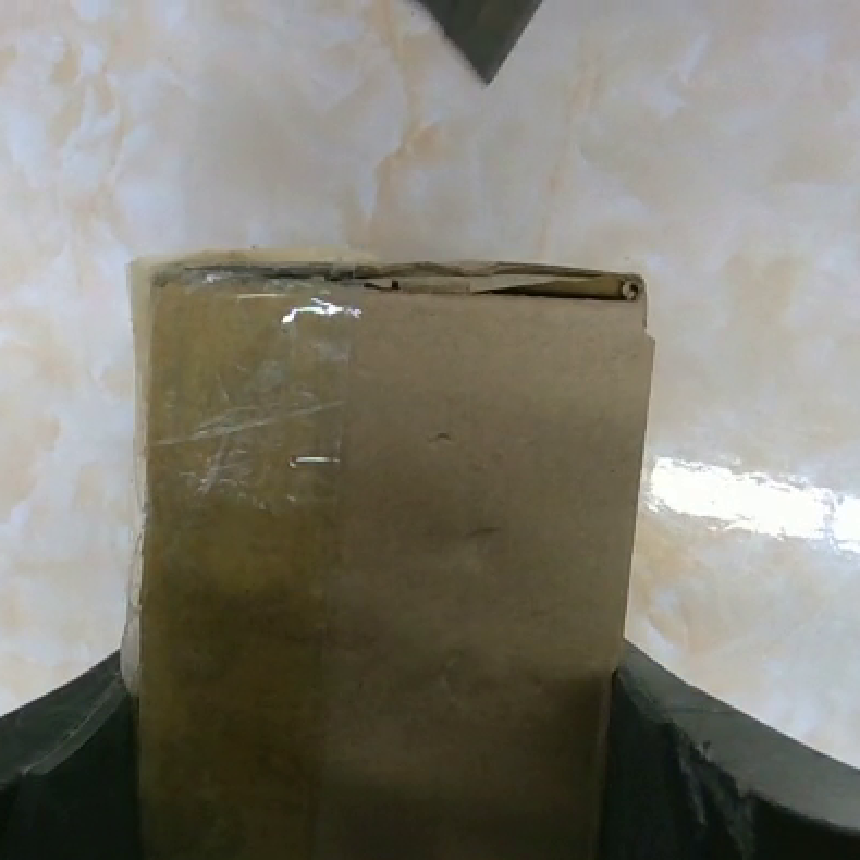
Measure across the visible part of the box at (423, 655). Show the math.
Physical span ≈ 6.2 cm
Opposite edges: (127, 642), (614, 664)
Apparent span = √((614 − 127)² + (664 − 642)²) = 487 px
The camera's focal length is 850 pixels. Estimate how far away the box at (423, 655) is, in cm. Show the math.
Distance = focal length × physical span / apparent span = 850 × 6.2 / 487 = 10.8 cm
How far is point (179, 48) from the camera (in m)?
0.203
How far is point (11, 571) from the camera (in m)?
0.236
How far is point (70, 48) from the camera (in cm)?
20.8
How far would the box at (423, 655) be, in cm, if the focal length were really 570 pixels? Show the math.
Distance = focal length × physical span / apparent span = 570 × 6.2 / 487 = 7.3 cm
